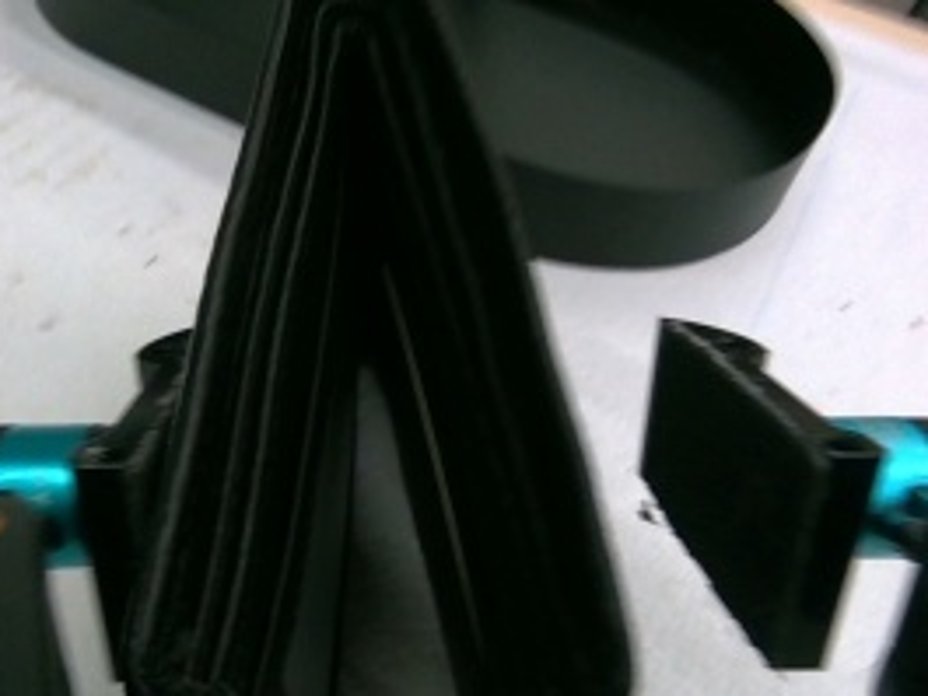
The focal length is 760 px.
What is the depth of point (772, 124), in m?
0.264
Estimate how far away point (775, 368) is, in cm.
20.3
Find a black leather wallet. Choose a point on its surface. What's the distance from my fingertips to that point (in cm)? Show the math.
Where the fingertips would meet: pixel (440, 463), depth ~ 11.2 cm
Black leather wallet: pixel (316, 253), depth ~ 8.0 cm
Forward = object depth - fingertip depth = 8.0 - 11.2 = -3.2 cm
Right of the fingertips ~ -1.6 cm
Down from the fingertips ~ -2.4 cm
Straight-line distance = sqrt(forward**2 + right**2 + down**2) = sqrt((-3.2)**2 + (-1.6)**2 + (-2.4)**2) = 4.3 cm
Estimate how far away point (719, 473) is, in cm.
9.5
